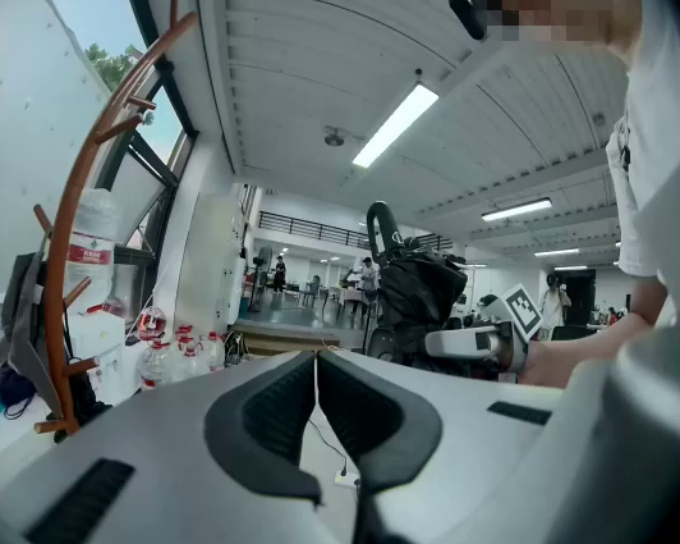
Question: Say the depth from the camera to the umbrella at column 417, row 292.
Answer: The umbrella at column 417, row 292 has a depth from the camera of 0.22 m.

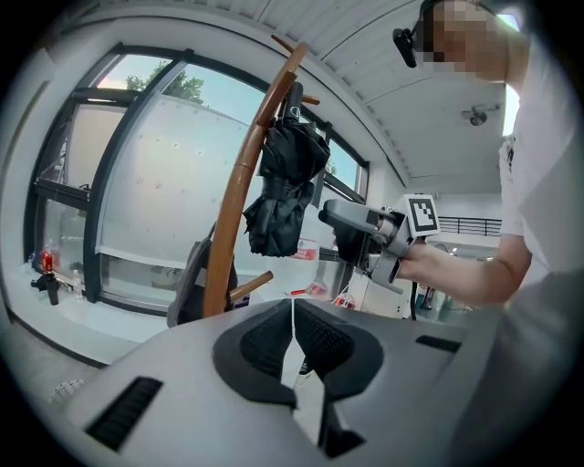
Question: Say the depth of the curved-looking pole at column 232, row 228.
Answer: The curved-looking pole at column 232, row 228 has a depth from the camera of 0.17 m.

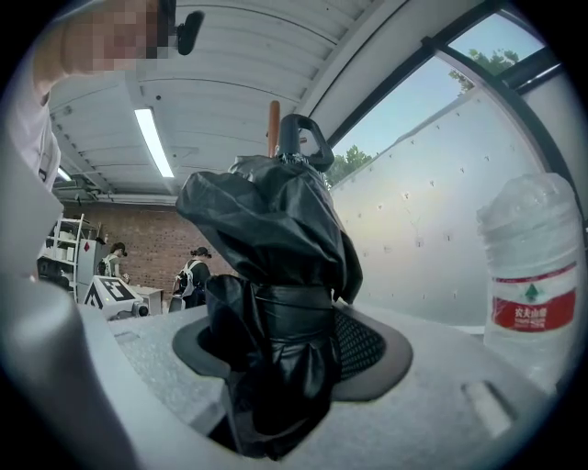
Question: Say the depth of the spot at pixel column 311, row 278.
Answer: The spot at pixel column 311, row 278 has a depth from the camera of 0.09 m.

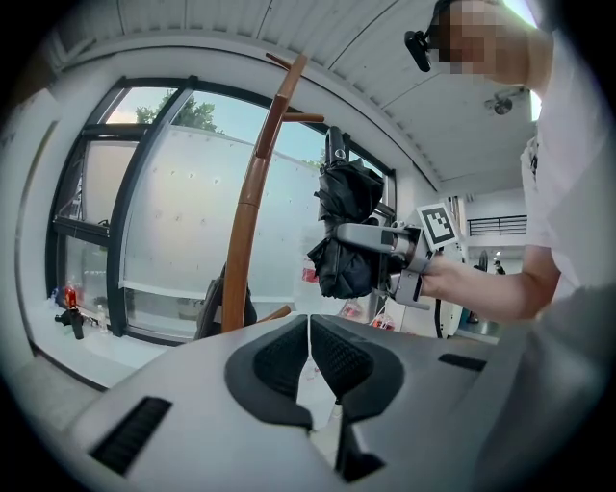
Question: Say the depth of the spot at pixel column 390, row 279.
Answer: The spot at pixel column 390, row 279 has a depth from the camera of 0.19 m.

